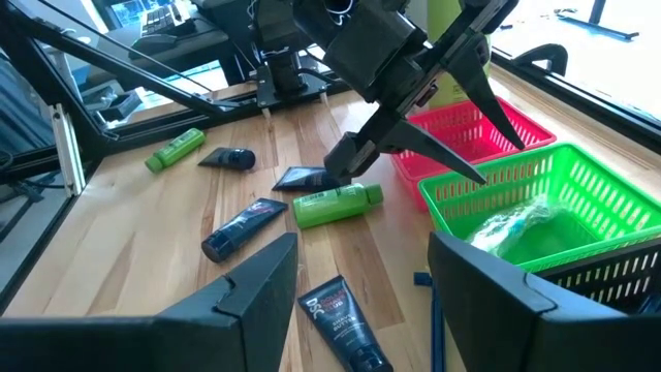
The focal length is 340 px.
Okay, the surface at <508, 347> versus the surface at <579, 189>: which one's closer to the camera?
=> That would be the surface at <508, 347>.
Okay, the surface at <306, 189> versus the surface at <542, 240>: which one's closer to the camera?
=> That would be the surface at <542, 240>.
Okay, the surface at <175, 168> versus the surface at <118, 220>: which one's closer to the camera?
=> That would be the surface at <118, 220>.
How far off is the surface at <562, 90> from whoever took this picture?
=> About 46.2cm from the camera.
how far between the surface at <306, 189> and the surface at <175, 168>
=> I get 23.9cm.
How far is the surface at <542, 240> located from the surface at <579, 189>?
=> About 5.8cm, straight-line.
